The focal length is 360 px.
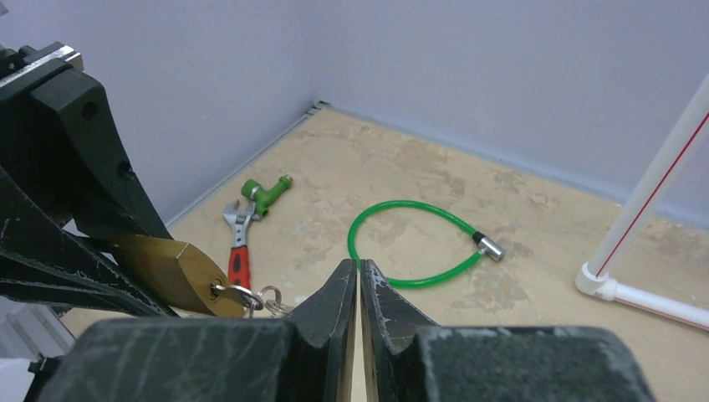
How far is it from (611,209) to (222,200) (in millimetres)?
745

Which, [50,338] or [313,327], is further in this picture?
[50,338]

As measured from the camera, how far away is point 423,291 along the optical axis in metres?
0.57

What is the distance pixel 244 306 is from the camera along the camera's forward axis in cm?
18.0

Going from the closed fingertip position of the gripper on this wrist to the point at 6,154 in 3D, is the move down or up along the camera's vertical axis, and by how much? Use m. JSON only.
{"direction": "up", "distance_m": 0.045}

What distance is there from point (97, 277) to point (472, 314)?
48.9cm

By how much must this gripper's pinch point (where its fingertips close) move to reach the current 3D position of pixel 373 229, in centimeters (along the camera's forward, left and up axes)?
(51.5, -2.4, -1.6)

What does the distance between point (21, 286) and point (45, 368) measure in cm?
31.6

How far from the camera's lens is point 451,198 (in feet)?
2.29

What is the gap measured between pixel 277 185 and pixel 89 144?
59.5 cm

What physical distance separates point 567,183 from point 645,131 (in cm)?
15.9

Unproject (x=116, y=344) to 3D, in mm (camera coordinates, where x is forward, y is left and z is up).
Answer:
(32, 22, -12)

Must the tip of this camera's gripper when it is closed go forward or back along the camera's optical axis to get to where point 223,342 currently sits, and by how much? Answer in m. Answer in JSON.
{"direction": "back", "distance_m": 0.116}

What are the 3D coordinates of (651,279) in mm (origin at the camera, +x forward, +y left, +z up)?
(546, -442, -111)

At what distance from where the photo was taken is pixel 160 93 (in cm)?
67.2

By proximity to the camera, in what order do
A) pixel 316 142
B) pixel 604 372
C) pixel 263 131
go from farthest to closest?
pixel 263 131, pixel 316 142, pixel 604 372

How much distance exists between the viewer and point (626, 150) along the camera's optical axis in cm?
62.0

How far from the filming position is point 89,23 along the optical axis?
548mm

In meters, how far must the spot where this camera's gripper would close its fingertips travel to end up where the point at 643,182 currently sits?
0.39

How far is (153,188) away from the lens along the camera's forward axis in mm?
730

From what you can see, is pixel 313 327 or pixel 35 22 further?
pixel 35 22

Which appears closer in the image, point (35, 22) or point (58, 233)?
point (58, 233)

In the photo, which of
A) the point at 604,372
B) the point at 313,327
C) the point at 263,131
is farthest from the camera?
the point at 263,131

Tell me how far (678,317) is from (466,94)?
50.1cm

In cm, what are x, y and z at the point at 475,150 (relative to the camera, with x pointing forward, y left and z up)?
(79.0, -24.8, 12.1)

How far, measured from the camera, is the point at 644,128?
1.912 feet

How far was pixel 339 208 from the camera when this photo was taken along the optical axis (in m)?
0.70
